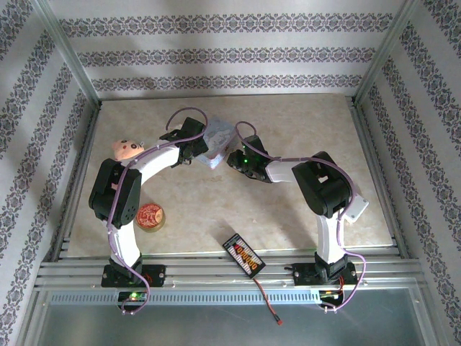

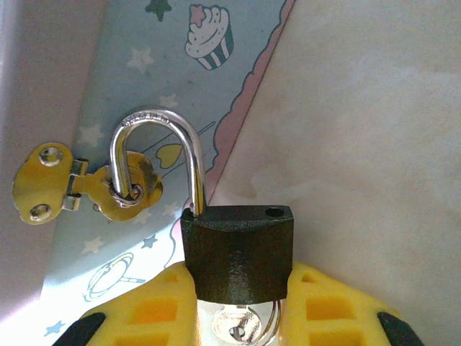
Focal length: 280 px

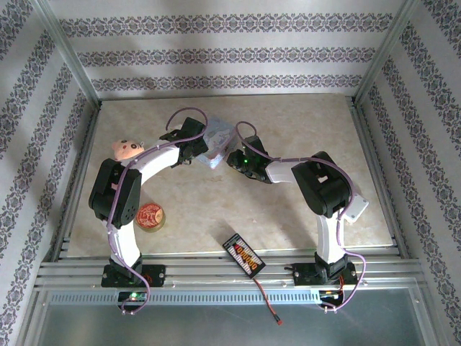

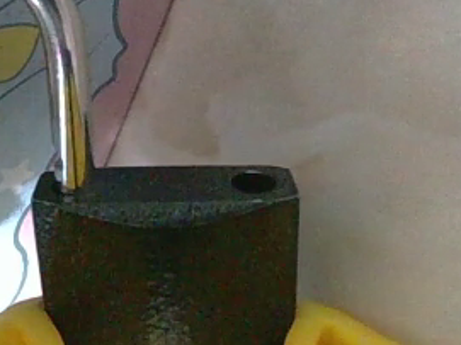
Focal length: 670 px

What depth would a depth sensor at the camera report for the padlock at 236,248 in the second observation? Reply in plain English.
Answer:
8.0 cm from the camera.
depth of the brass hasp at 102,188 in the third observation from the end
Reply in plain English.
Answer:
The camera is 8.1 cm from the brass hasp at 102,188 in the third observation from the end.
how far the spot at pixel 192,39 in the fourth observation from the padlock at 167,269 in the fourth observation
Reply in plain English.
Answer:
It's about 4.5 cm.
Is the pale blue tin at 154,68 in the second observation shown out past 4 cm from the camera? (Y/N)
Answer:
Y
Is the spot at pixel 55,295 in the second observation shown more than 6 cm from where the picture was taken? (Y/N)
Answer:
Y
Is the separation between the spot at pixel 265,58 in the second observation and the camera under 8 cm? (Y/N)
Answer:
N
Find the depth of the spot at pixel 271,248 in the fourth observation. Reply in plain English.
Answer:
About 8.5 cm from the camera.
